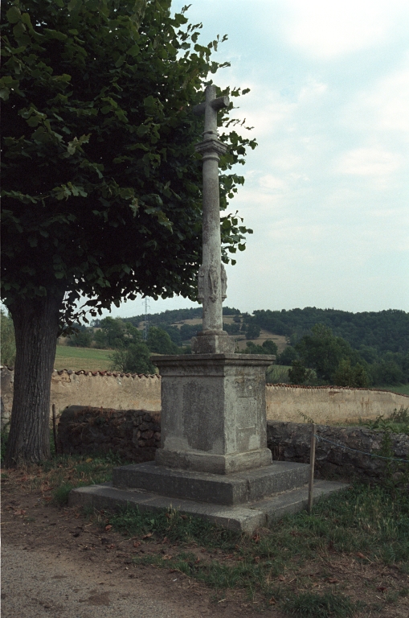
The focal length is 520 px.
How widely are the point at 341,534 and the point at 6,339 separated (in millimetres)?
24118

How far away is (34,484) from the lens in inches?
291

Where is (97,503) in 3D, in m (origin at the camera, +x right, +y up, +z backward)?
(-1.22, -2.22, -5.89)

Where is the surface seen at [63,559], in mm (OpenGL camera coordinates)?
(-1227, -2184, -4500)

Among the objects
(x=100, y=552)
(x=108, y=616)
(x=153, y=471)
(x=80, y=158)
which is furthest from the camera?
(x=80, y=158)

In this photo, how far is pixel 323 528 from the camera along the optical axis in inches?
190

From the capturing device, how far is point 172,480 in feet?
18.8

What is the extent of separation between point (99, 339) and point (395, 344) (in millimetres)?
34866

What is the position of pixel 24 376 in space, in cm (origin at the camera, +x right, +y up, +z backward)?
(-306, -114, -876)

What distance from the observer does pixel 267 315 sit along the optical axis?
69125mm

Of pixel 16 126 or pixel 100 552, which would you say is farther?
pixel 16 126

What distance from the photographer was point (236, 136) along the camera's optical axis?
933 centimetres

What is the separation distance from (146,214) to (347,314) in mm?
64155

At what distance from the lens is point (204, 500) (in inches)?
213

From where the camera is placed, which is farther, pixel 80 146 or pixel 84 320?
pixel 84 320

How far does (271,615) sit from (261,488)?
7.24ft

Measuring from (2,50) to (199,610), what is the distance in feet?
21.9

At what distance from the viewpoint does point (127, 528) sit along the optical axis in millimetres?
5098

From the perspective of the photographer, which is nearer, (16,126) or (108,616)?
(108,616)

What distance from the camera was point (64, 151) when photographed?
703 centimetres

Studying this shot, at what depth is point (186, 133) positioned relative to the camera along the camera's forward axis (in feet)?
26.6

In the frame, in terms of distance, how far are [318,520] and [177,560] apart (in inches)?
60.6

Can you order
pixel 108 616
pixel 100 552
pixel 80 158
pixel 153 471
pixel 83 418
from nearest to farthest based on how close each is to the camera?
pixel 108 616 → pixel 100 552 → pixel 153 471 → pixel 80 158 → pixel 83 418
